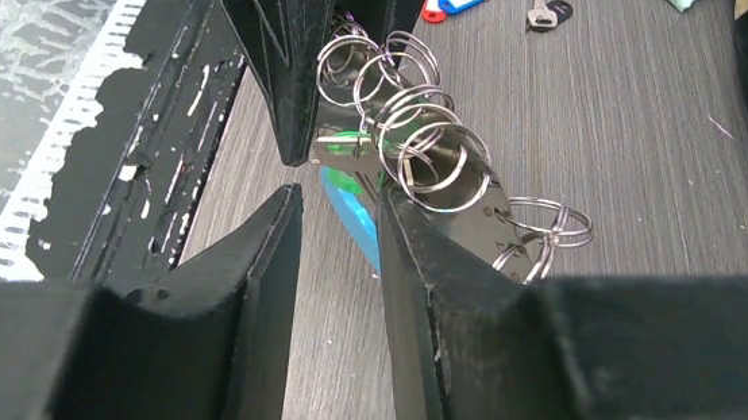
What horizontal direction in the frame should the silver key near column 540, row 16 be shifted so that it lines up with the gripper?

Left

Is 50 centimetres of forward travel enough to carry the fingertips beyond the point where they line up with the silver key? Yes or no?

Yes

